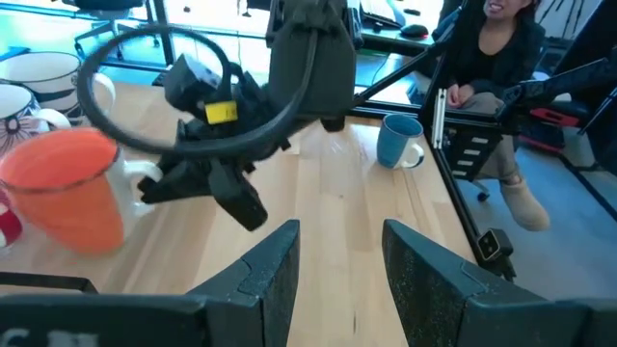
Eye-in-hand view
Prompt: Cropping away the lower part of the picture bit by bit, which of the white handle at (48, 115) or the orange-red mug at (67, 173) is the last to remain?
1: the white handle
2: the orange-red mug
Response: 1

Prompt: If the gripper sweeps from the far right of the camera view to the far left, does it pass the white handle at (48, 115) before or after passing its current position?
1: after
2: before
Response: 1

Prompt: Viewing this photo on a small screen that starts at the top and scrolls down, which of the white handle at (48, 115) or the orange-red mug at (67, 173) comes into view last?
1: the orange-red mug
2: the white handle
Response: 1

